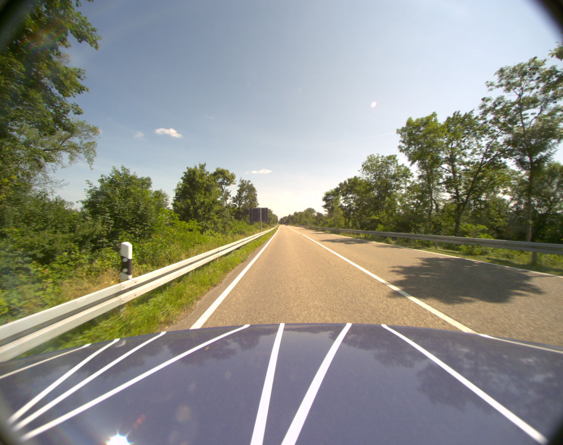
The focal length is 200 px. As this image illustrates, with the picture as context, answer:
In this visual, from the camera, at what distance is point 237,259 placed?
27.5 ft

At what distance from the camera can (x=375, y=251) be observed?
10713 mm

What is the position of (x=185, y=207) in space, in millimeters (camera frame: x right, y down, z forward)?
(-13430, -2424, 27262)

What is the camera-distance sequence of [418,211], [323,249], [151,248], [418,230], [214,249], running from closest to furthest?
[151,248] < [214,249] < [323,249] < [418,230] < [418,211]

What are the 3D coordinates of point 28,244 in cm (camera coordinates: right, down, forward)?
(-853, 67, 665)

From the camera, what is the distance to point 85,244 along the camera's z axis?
8.83 meters

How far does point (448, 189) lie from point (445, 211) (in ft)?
12.3

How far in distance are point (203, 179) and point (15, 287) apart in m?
19.8

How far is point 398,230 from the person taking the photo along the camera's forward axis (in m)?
18.6

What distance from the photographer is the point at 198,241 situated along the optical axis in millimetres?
11219

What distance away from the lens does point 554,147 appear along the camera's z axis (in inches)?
518

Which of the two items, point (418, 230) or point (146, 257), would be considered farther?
point (418, 230)

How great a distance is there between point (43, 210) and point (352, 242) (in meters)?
18.7

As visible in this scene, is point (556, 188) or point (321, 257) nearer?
point (321, 257)

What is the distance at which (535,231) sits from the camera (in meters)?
24.7

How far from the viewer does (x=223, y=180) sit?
43.6m

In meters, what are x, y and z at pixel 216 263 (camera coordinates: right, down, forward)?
(-2.27, 1.33, 6.82)

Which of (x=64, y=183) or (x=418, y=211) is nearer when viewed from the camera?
(x=418, y=211)

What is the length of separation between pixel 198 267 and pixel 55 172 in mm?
32557

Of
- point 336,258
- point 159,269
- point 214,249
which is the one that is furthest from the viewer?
point 214,249

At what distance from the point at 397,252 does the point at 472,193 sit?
17792mm

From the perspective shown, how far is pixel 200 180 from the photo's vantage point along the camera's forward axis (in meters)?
21.7

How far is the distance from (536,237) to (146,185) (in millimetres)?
49006
